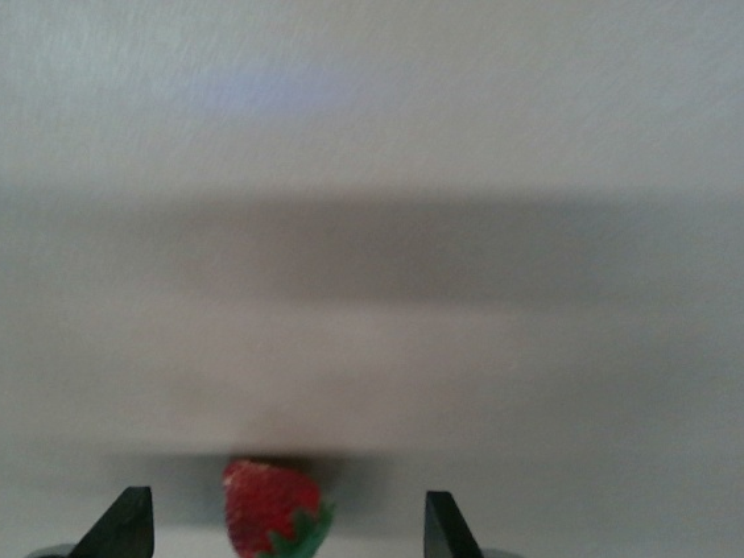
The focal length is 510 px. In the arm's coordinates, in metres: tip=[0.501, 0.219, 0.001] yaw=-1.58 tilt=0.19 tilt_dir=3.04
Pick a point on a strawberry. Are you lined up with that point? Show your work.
Strawberry: pixel (277, 515)
Going straight down, the gripper lands at: (292, 504)
Gap right in the picture ≈ -0.003 m
Gap up in the picture ≈ 0.007 m, ignoring height (the point only appears below the landing spot because of the viewpoint)
Picture right, in the arm's axes = (cos(yaw), sin(yaw)) = (cos(-1.58), sin(-1.58)) = (-0.009, -1.000)
Picture up, in the arm's axes = (-sin(yaw), cos(yaw)) = (1.000, -0.009)
Move = gap right × picture right + gap up × picture up = -0.003 × (-0.009, -1.000) + 0.007 × (1.000, -0.009) = (0.007, 0.003) m
Goal = tip + move = (0.501, 0.219) + (0.007, 0.003) = (0.508, 0.222) m
Distance to move = √(0.007² + 0.003²) = 0.008 m
Lined up (within 0.02 m)? 0.008 < 0.02, so yes
